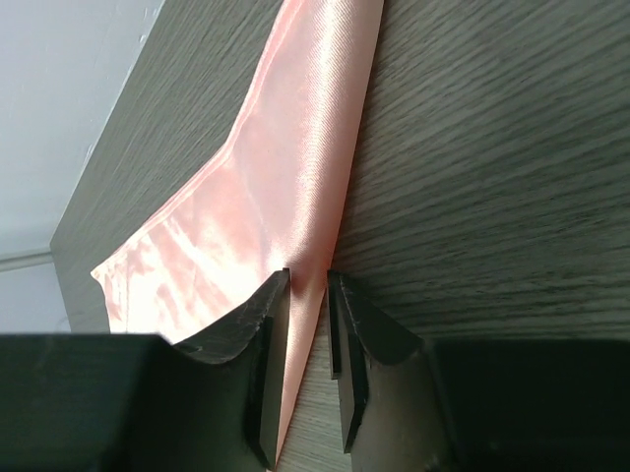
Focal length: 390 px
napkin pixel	(294, 147)
